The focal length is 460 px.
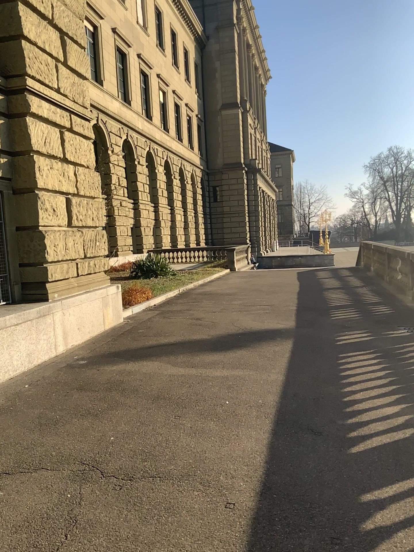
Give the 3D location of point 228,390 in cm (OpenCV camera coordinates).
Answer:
(23, 123, 466)

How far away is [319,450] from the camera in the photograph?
3.39 m

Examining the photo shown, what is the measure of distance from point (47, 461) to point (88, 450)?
0.95 feet

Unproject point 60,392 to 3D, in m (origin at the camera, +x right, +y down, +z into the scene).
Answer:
(-1.51, 1.27, 4.76)

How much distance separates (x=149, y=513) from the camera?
2625 mm

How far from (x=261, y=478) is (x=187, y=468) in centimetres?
51

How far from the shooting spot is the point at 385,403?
4.25 m

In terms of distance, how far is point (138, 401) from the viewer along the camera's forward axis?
434 centimetres

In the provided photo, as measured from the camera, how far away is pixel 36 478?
9.90 ft

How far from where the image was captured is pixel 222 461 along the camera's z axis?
3244 millimetres

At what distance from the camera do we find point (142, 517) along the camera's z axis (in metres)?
2.58

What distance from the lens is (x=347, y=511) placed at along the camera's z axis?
2.65 meters

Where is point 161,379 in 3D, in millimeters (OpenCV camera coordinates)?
(-482, 1191, 4973)

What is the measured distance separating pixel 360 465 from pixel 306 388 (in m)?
1.55

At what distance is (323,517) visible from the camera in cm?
258
